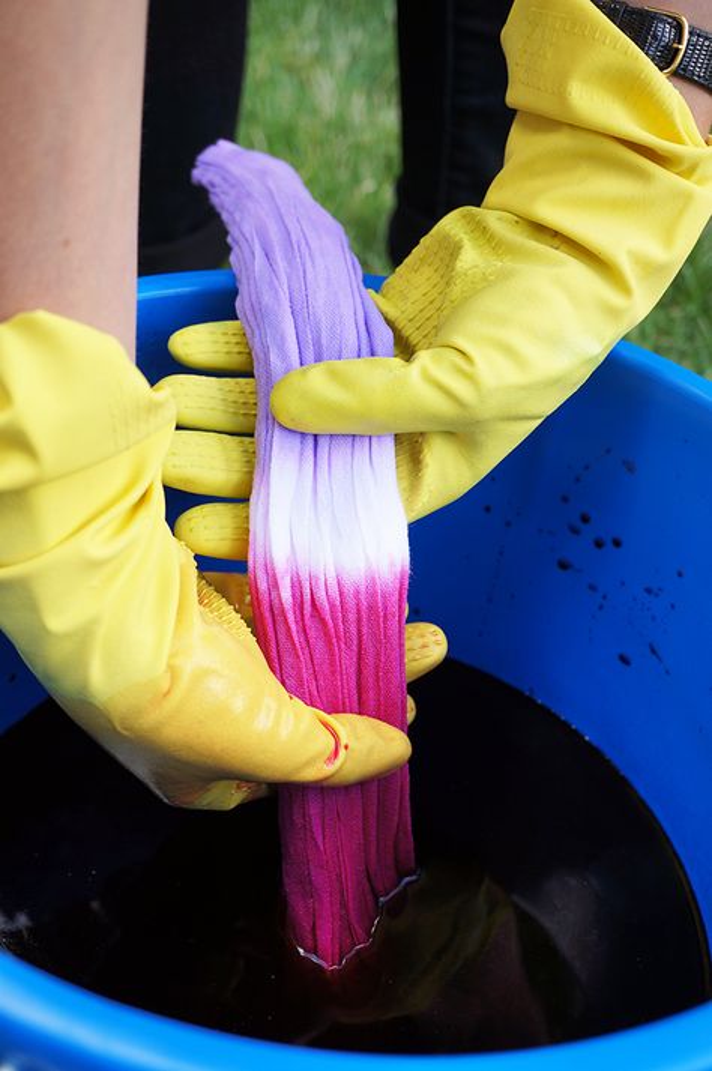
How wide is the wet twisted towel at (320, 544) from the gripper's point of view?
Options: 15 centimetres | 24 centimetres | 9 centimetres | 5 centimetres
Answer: 9 centimetres
